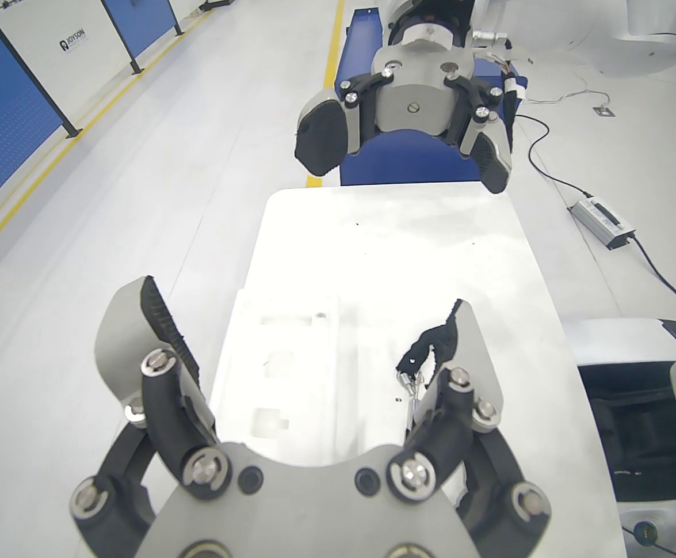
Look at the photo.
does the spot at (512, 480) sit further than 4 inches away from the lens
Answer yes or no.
No.
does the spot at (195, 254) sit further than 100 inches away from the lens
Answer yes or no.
No.
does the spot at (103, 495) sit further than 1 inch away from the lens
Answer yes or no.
Yes.
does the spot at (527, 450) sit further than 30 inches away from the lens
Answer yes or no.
No.
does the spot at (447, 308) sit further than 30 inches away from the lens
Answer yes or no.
No.
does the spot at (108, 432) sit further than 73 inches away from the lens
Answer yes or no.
No.
